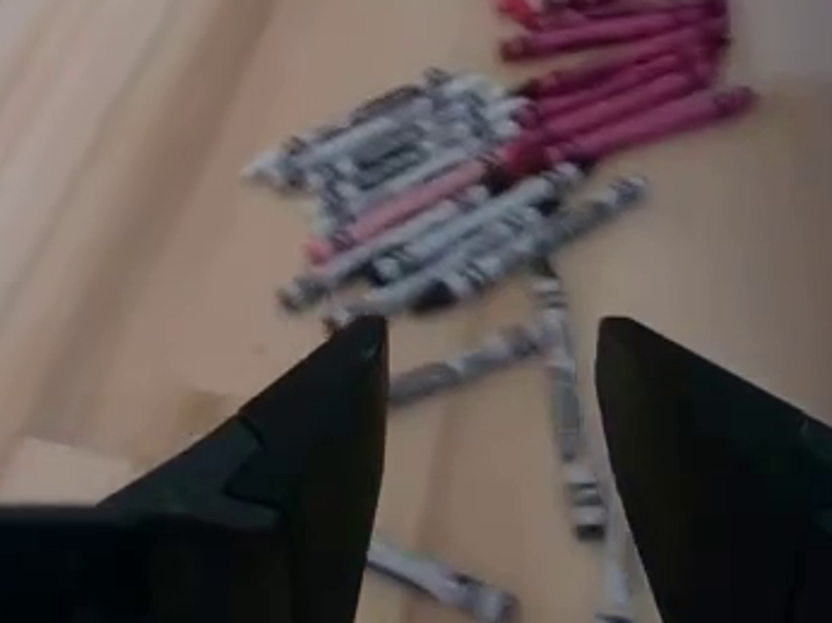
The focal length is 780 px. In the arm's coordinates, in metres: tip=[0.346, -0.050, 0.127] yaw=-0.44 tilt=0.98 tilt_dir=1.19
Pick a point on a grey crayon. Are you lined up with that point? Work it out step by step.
Grey crayon: at (419, 573)
Going straight down, the gripper lands at: (506, 566)
Gap right in the picture ≈ -0.023 m
Gap up in the picture ≈ -0.002 m
Picture right, in the arm's axes = (cos(yaw), sin(yaw)) = (cos(-0.44), sin(-0.44)) = (0.905, -0.426)
Picture up, in the arm's axes = (-sin(yaw), cos(yaw)) = (0.426, 0.905)
Move = gap right × picture right + gap up × picture up = -0.023 × (0.905, -0.426) + (-0.002) × (0.426, 0.905) = (-0.022, 0.008) m
Target = tip + move = (0.346, -0.050) + (-0.022, 0.008) = (0.324, -0.042) m
Distance to move = √((-0.022)² + 0.008²) = 0.023 m
Lined up (within 0.02 m)? 0.023 ≥ 0.02, so no
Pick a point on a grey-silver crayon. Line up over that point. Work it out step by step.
Grey-silver crayon: at (405, 260)
Going straight down, the gripper lands at: (506, 566)
Gap right in the picture ≈ -0.028 m
Gap up in the picture ≈ 0.094 m
Picture right, in the arm's axes = (cos(yaw), sin(yaw)) = (cos(-0.44), sin(-0.44)) = (0.905, -0.426)
Picture up, in the arm's axes = (-sin(yaw), cos(yaw)) = (0.426, 0.905)
Move = gap right × picture right + gap up × picture up = -0.028 × (0.905, -0.426) + 0.094 × (0.426, 0.905) = (0.015, 0.097) m
Target = tip + move = (0.346, -0.050) + (0.015, 0.097) = (0.361, 0.047) m
Distance to move = √(0.015² + 0.097²) = 0.098 m
Lined up before the move (within 0.02 m)? 0.098 ≥ 0.02, so no
